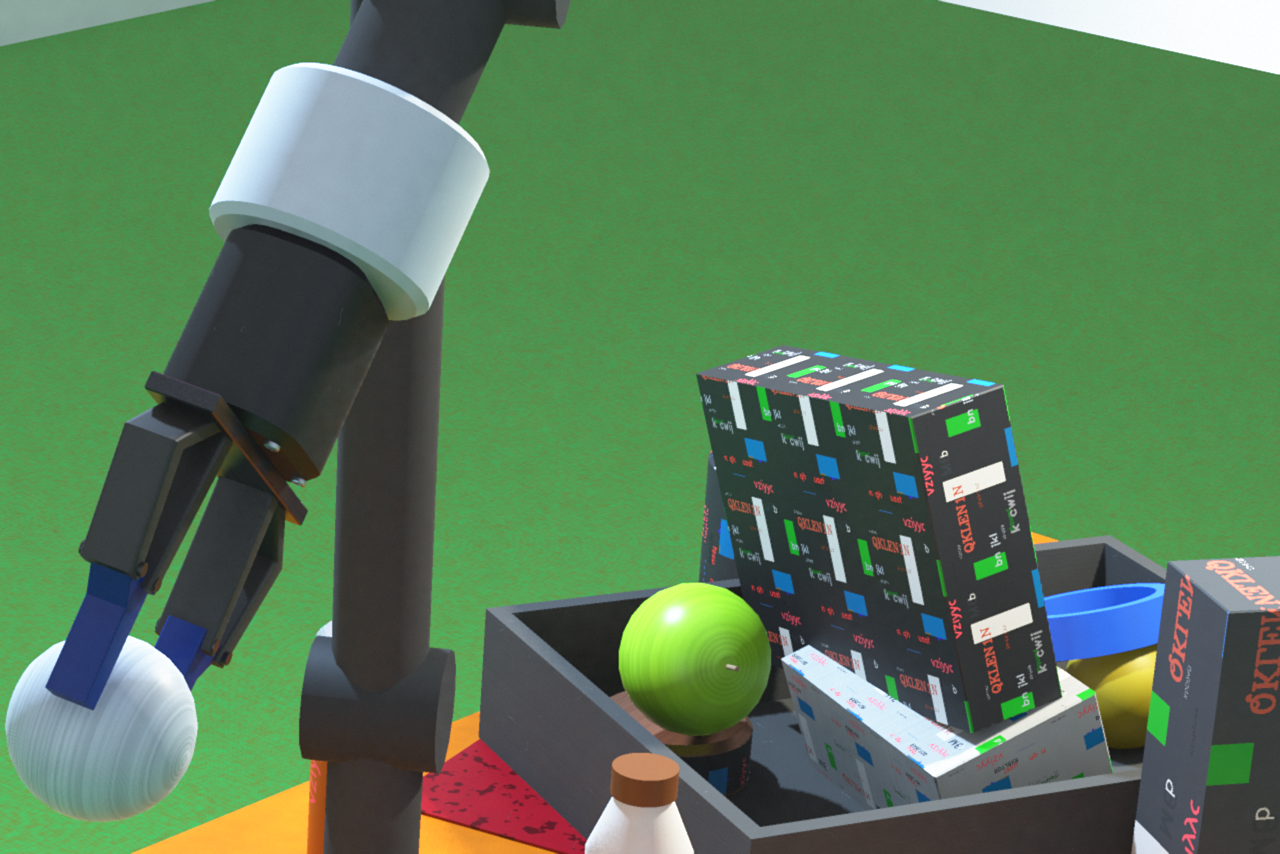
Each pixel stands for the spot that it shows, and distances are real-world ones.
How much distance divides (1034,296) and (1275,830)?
354.3 cm

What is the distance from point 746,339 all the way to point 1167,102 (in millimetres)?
1849

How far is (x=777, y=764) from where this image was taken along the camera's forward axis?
6.214 feet

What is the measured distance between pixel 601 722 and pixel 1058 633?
28.8 centimetres

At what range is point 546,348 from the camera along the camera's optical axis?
187.82 inches

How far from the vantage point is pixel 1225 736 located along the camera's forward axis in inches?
64.59

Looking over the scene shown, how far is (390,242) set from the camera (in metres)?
1.071

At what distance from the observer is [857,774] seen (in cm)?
183.5

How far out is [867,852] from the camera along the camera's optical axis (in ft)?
5.469

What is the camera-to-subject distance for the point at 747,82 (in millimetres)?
6382

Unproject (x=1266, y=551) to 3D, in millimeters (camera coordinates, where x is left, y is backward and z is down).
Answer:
(-746, -4200, 148)

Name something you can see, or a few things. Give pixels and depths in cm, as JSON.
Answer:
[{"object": "ball", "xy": [104, 741], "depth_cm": 103.2}]

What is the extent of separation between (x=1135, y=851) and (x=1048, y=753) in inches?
2.79

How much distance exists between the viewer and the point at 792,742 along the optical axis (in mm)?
1923

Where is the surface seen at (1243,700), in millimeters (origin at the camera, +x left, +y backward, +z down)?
(-280, -1637, 127)

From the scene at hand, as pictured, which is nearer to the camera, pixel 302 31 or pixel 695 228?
pixel 695 228

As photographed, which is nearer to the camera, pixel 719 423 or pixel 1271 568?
pixel 1271 568

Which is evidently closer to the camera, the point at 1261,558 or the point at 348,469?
the point at 348,469
